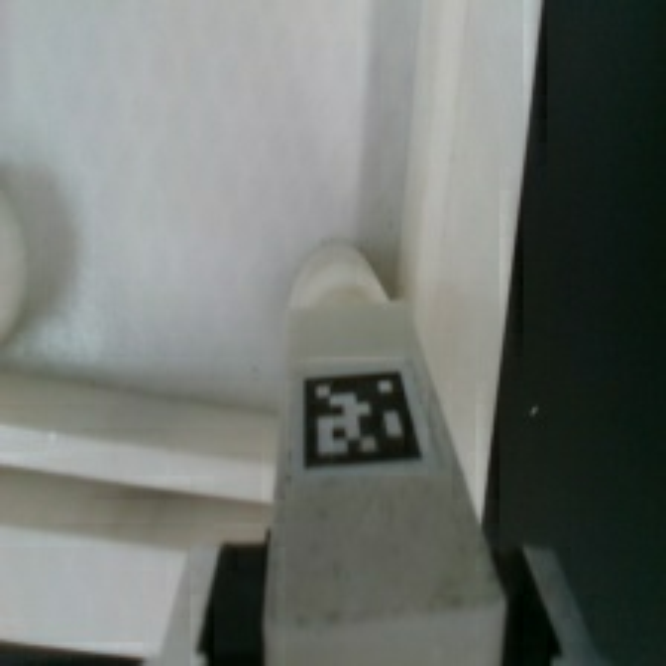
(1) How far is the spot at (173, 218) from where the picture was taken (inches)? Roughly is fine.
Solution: Maybe 6 in.
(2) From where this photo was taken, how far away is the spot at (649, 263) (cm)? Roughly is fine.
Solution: That's 17 cm.
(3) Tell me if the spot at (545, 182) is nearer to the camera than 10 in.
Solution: Yes.
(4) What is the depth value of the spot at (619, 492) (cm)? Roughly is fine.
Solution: It's 18 cm away.
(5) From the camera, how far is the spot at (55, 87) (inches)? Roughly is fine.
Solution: Around 6 in.
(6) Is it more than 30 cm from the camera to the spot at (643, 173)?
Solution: No.
